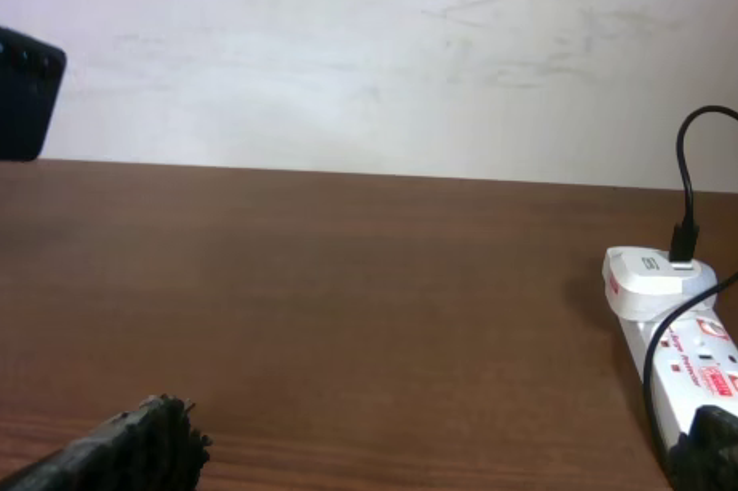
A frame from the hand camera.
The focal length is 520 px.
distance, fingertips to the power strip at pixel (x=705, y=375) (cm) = 27.5
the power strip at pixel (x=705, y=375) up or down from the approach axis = down
